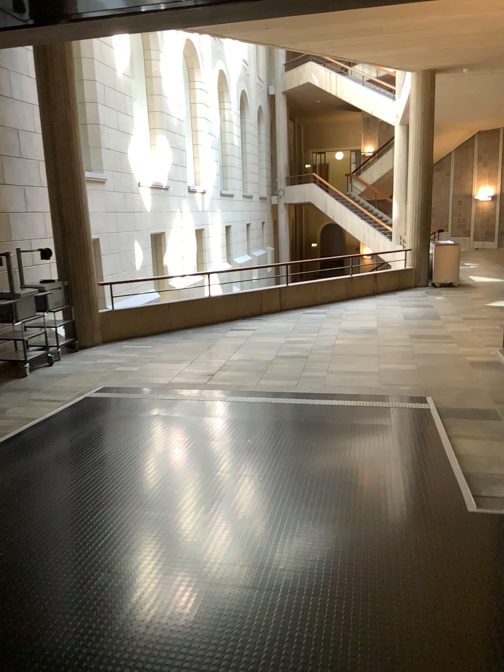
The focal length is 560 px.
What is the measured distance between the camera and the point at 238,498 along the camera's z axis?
342 cm

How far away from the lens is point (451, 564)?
2.66 m

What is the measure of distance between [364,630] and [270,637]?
379 millimetres

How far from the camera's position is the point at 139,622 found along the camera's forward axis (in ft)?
7.56

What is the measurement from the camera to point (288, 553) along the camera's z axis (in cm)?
279

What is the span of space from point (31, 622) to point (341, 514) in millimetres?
1673

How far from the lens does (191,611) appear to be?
2.36 metres

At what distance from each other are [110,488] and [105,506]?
0.24 metres

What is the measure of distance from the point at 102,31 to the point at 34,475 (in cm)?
285

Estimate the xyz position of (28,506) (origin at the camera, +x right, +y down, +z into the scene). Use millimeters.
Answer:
(-1333, 1069, 3348)

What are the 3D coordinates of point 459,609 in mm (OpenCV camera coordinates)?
(878, 1181, 2348)

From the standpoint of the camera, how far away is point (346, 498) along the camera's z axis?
3.37 metres

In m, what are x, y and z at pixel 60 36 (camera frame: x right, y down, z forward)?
(-1.12, -1.71, 3.27)

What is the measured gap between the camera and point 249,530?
120 inches

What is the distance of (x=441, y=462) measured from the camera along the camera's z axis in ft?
12.9

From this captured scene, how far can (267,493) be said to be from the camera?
3.48 meters
